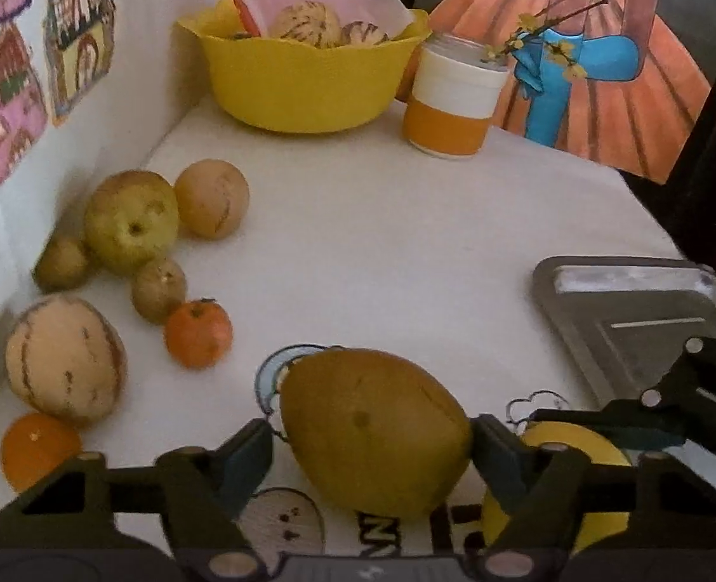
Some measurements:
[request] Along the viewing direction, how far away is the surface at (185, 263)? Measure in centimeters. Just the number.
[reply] 24.4
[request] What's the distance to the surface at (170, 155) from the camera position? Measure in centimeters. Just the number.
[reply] 33.6
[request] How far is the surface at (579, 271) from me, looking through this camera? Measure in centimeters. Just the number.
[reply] 29.1
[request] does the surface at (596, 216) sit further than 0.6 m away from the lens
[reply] No.
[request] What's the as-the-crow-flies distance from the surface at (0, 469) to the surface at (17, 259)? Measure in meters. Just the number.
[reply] 0.085
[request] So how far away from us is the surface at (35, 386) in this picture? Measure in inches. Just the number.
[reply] 5.1
